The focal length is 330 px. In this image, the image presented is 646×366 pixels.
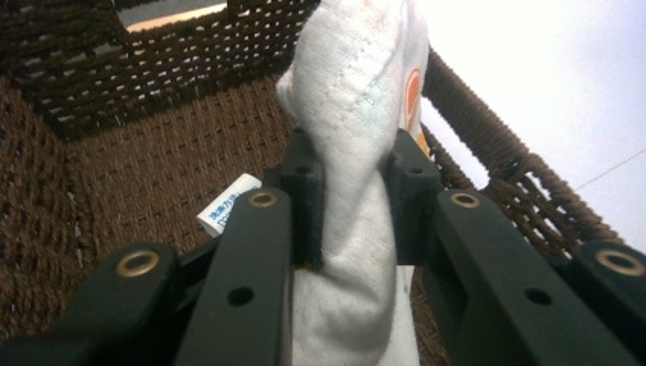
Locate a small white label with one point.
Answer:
(229, 209)

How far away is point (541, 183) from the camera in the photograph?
17.3 centimetres

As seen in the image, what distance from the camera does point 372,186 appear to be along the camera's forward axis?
0.090m

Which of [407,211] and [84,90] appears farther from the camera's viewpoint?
[84,90]

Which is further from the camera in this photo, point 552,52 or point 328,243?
point 552,52

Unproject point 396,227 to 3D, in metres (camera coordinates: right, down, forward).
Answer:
(0.021, 0.012, 0.090)

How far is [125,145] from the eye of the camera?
27.7 cm

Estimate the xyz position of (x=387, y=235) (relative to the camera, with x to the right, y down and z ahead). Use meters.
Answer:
(0.017, 0.014, 0.087)

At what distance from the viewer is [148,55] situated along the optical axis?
26.7 centimetres

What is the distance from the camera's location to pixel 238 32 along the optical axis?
0.291 m

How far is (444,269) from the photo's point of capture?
78mm

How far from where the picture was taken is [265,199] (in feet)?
0.264

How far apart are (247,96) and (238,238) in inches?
10.50

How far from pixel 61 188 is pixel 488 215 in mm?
280

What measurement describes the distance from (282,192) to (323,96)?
3.0 cm

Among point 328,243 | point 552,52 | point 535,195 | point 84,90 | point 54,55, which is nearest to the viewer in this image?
point 328,243

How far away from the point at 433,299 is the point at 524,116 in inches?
12.83

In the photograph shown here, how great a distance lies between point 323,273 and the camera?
0.087 metres
